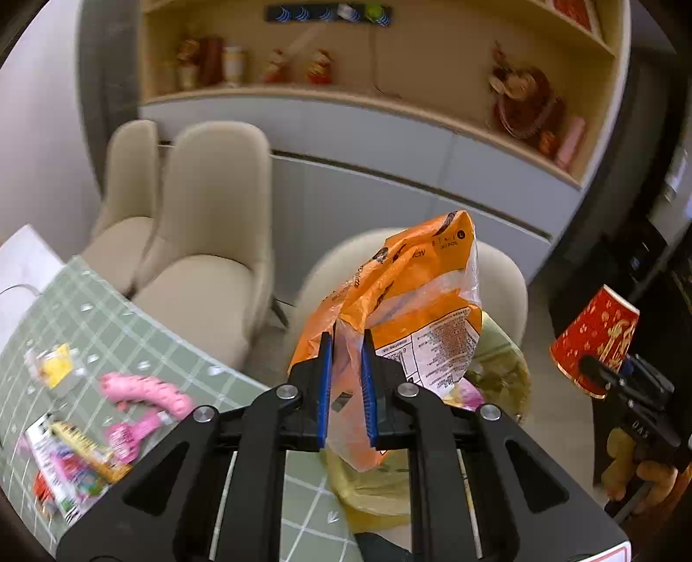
Does the point at [133, 258] or the point at [530, 305] sit farther from the camera? point at [530, 305]
Does the point at [462, 139] or the point at [303, 119] sit farther from the camera? point at [303, 119]
How far does the camera sit from the point at [423, 170]? Use millimetres. 662
What distance is the point at [377, 143] from the camera at? Use millimetres. 649
